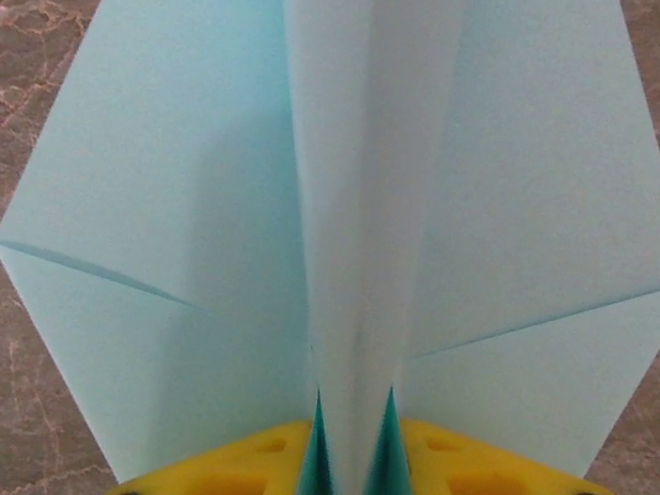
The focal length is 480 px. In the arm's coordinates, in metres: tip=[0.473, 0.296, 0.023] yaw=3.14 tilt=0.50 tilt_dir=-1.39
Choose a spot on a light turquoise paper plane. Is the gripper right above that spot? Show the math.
Light turquoise paper plane: pixel (442, 128)
Going straight down, the gripper lands at: (357, 442)
Offset right in the image ≈ 0.017 m
Offset up in the image ≈ 0.061 m
Image right, in the arm's axes = (cos(yaw), sin(yaw)) = (cos(3.14), sin(3.14)) = (-1.000, 0.002)
Image up, in the arm's axes = (-sin(yaw), cos(yaw)) = (-0.002, -1.000)
Move = offset right × image right + offset up × image up = 0.017 × (-1.000, 0.002) + 0.061 × (-0.002, -1.000) = (-0.017, -0.061) m
New position = tip + move = (0.473, 0.296) + (-0.017, -0.061) = (0.456, 0.235) m
Length of the move = √((-0.017)² + (-0.061)²) = 0.063 m
Lined up (within 0.02 m)? 0.063 ≥ 0.02, so no
